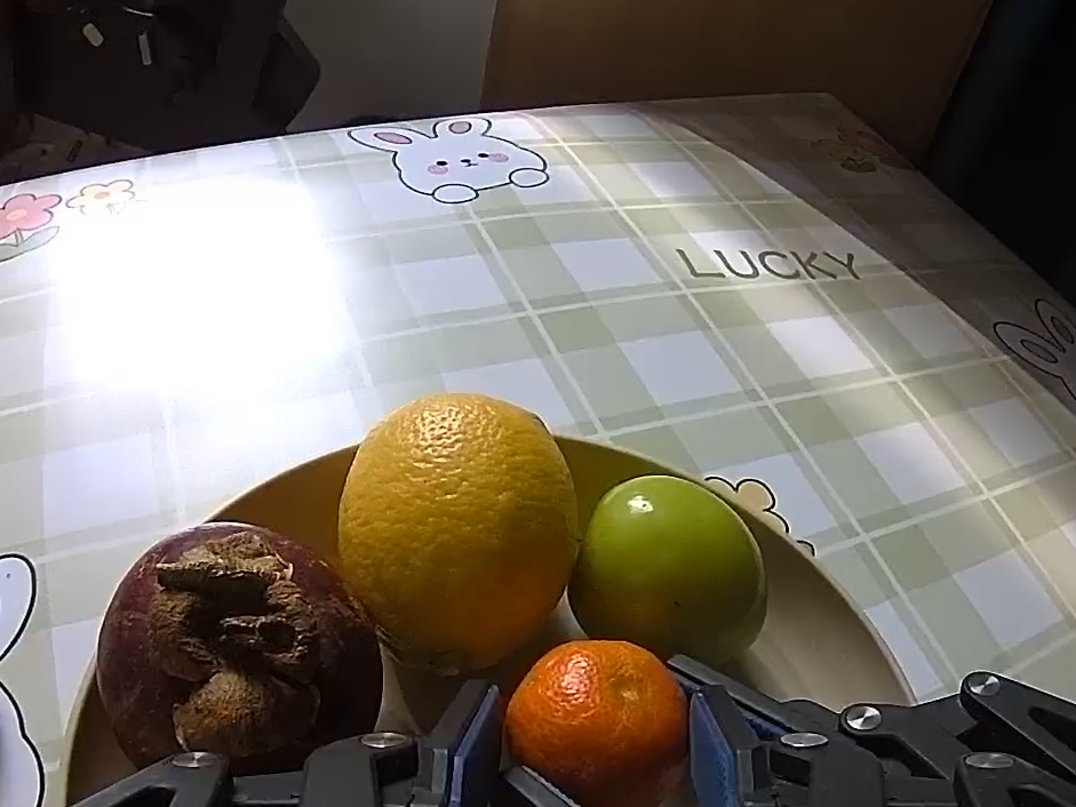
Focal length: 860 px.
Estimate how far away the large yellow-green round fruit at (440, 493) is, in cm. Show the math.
True size ≈ 5.8 cm
Edges: (390, 415), (531, 637)
Apparent size = sqrt((531 - 390)^2 + (637 - 415)^2) = 263 px
Depth = focal length * true size / apparent size = 860 * 5.8 / 263 = 19.0 cm
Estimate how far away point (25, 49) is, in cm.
77.3
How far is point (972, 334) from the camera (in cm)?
35.8
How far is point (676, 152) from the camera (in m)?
0.41
